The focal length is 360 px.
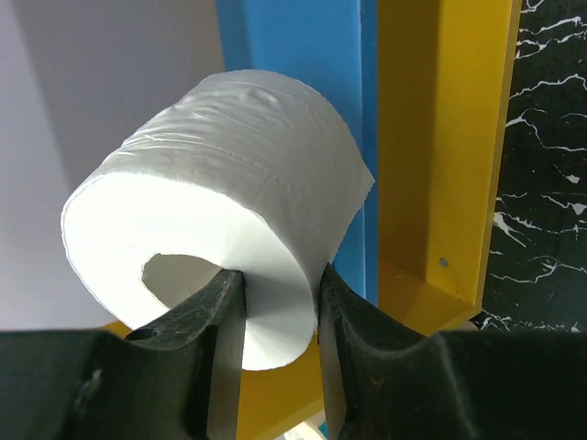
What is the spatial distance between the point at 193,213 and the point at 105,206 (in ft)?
0.10

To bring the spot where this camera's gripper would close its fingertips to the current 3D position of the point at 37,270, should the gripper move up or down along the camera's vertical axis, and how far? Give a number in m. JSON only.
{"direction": "down", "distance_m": 0.031}

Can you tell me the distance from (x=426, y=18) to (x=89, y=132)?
1.079 ft

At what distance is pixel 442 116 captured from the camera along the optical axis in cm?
30.9

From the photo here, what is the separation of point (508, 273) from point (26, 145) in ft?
1.48

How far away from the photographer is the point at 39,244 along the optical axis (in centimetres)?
36.2

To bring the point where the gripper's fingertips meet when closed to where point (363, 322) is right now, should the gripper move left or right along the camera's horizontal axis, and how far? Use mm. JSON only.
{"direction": "right", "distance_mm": 19}

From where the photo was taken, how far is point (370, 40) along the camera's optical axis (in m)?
0.19

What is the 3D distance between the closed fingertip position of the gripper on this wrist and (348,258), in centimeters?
11.5

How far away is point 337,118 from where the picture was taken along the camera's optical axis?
15.3cm

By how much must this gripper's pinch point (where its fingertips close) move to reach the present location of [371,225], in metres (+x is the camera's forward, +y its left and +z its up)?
(0.082, -0.056, 0.017)

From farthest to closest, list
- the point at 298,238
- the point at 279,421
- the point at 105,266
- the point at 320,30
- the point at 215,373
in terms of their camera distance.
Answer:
the point at 279,421
the point at 320,30
the point at 105,266
the point at 298,238
the point at 215,373

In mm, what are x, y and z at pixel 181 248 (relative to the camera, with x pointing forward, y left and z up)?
(122, 36, -9)

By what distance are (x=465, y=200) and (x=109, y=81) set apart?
0.35 m

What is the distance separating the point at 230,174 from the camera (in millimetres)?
109

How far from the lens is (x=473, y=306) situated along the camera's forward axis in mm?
335

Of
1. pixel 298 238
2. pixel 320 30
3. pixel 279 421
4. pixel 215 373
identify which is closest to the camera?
pixel 215 373

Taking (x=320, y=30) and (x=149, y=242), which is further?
(x=320, y=30)

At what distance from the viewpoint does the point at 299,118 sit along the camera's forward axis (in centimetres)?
13.6

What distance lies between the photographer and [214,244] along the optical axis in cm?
11.8

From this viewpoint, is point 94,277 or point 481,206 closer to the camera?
point 94,277

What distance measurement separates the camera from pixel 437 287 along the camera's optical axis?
365 millimetres

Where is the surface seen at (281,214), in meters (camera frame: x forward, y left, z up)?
(0.112, 0.002, 0.002)

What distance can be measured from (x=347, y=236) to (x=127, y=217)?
0.533 ft

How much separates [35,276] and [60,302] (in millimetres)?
40

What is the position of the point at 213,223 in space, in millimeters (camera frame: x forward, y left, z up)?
(112, 23, 0)
